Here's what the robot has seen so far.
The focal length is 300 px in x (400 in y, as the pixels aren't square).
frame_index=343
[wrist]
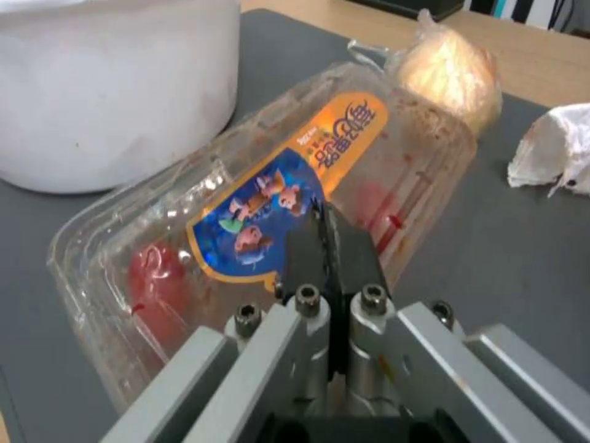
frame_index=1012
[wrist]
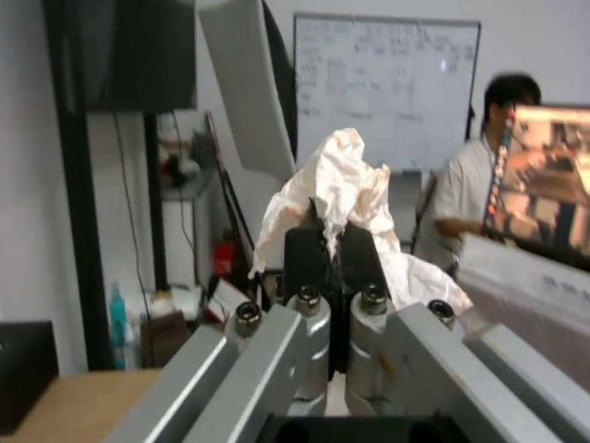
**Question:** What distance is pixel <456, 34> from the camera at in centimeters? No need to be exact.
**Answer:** Approx. 256 cm

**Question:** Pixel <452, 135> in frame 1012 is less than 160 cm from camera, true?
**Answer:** Nope

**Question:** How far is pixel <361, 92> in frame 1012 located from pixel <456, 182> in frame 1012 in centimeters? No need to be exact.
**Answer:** Approx. 115 cm

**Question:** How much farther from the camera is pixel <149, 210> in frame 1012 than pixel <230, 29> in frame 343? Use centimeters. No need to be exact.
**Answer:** 108 cm

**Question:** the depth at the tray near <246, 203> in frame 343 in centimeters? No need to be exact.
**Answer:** Approx. 14 cm

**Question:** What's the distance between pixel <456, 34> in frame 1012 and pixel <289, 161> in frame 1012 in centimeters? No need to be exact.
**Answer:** Approx. 200 cm

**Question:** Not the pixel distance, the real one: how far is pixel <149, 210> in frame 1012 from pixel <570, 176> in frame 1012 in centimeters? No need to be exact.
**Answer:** Approx. 159 cm

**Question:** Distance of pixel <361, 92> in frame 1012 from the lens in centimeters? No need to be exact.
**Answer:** Approx. 257 cm

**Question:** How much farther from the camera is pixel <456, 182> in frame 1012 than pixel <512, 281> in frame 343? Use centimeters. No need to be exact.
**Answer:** 154 cm

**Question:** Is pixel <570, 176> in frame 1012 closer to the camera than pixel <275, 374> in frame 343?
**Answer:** Nope

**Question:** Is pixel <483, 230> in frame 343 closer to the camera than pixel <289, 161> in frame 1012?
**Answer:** Yep

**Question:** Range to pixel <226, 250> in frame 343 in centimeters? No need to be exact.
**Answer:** Approx. 13 cm

